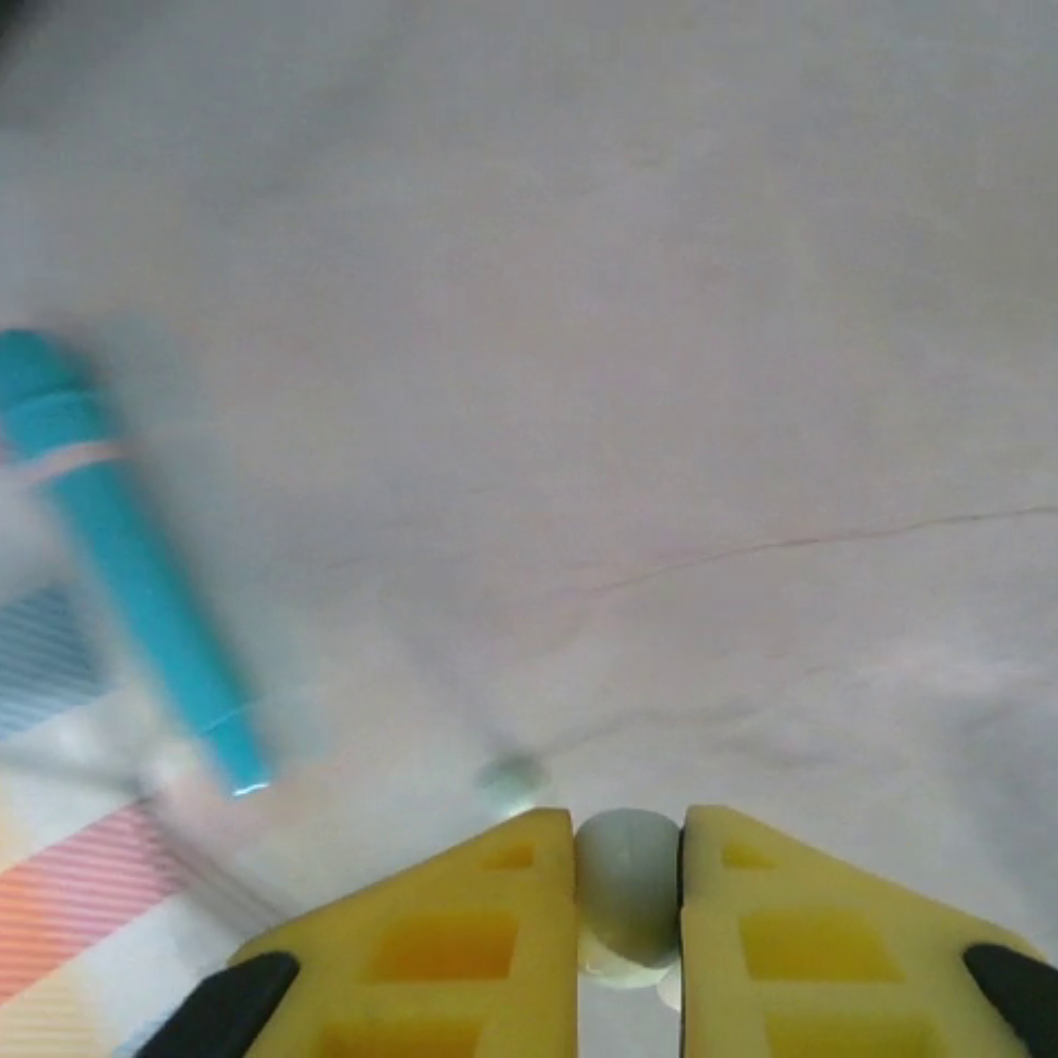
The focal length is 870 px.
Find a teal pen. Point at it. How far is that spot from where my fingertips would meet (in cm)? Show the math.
Where the fingertips would meet: at (627, 858), depth ≈ 9.3 cm
Teal pen: at (42, 402), depth ≈ 37.9 cm
Ahead = object depth - fingertip depth = 37.9 - 9.3 = 28.6 cm
Right of the fingertips ≈ -25.4 cm
Down from the fingertips ≈ -9.2 cm
Distance = √(ahead² + right² + down²) = √(28.6² + (-25.4)² + (-9.2)²) = 39.3 cm
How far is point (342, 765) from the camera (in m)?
0.366
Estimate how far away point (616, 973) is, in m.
0.087
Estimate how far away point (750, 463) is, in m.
0.178
